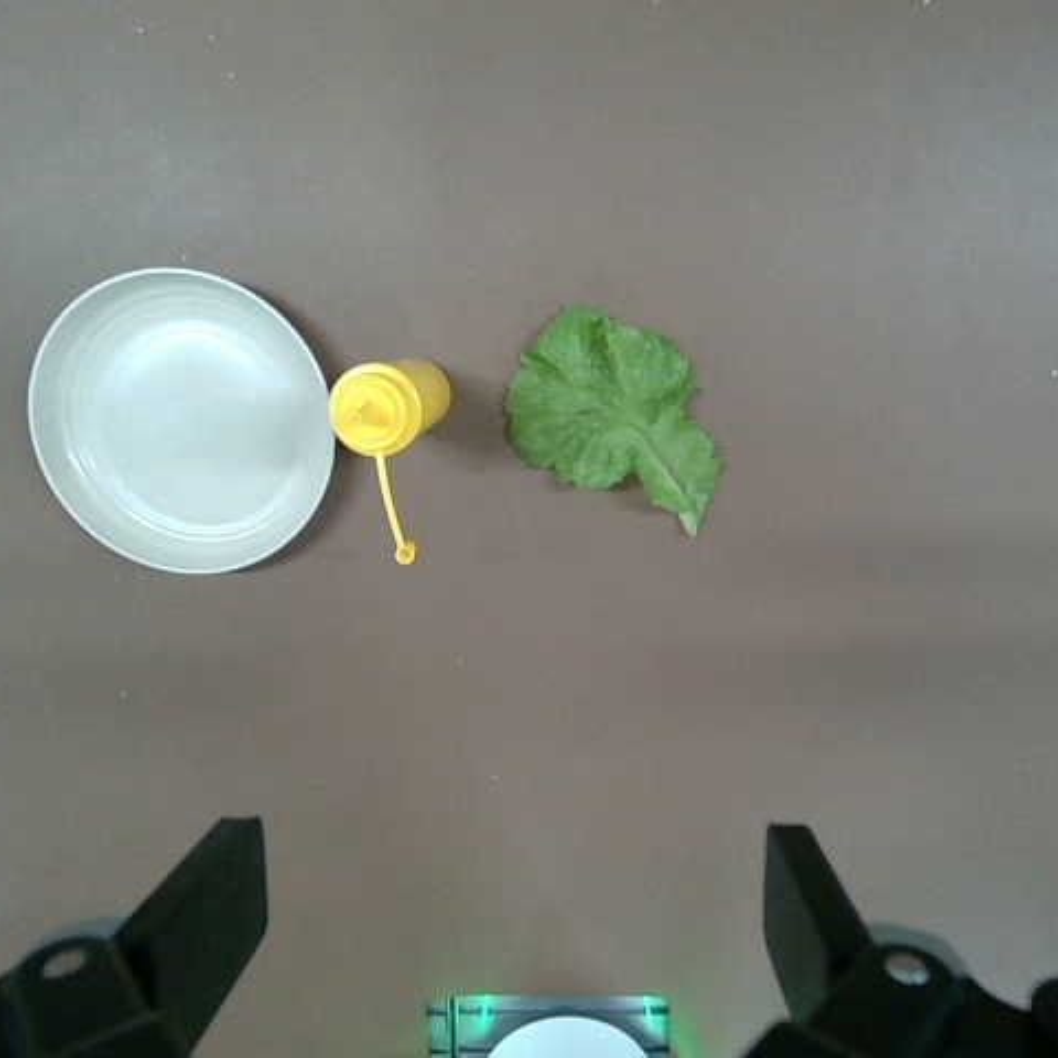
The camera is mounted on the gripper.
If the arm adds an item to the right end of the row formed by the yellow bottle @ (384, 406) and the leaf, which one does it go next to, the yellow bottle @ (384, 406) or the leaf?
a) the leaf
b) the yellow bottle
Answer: a
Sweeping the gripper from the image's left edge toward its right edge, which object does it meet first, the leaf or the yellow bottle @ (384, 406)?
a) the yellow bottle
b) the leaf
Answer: a
